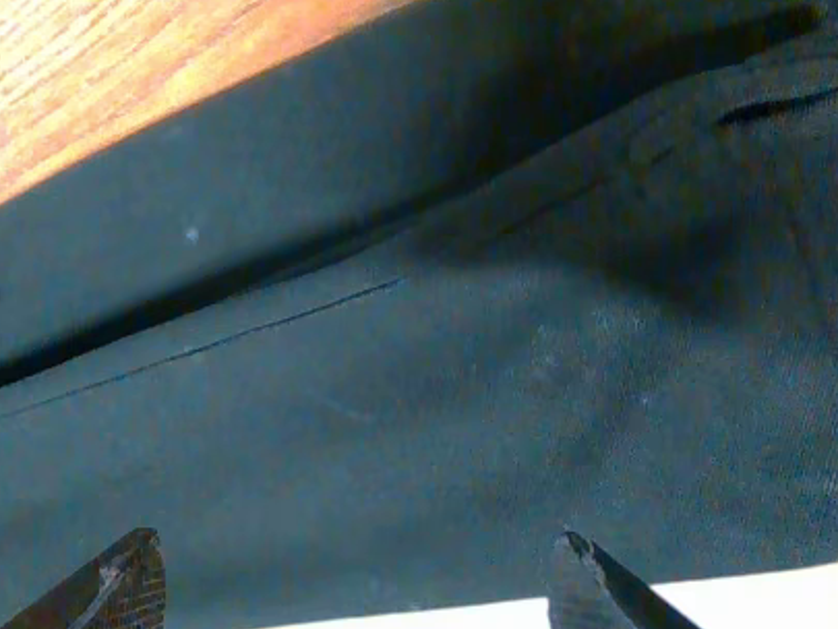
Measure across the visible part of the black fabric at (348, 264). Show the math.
Physical size ≈ 17.8 cm
Edges: (323, 48), (390, 609)
Apparent size = √((390 - 323)² + (609 - 48)²) = 565 px
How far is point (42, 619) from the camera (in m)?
0.07
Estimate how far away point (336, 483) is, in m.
0.22
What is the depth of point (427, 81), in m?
0.20
